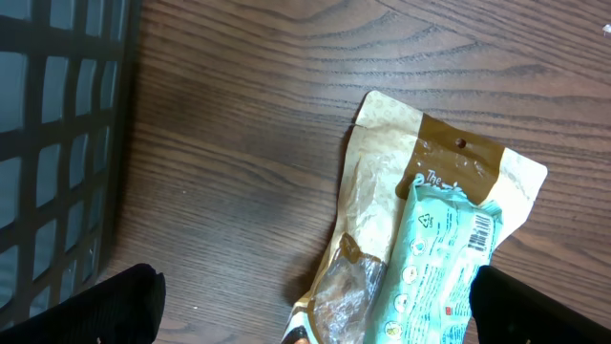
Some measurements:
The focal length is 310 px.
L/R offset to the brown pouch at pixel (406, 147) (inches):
2.7 right
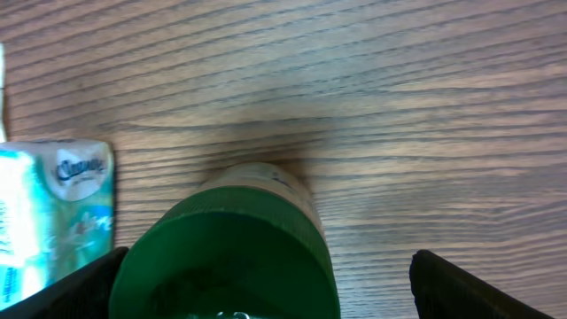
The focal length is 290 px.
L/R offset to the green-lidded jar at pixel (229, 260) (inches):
0.5 left
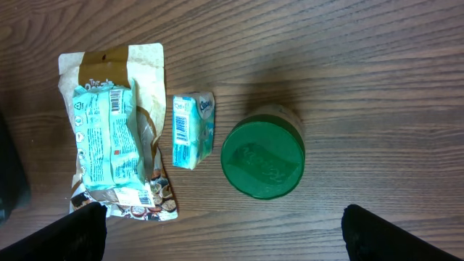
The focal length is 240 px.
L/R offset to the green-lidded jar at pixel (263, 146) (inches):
1.0 right
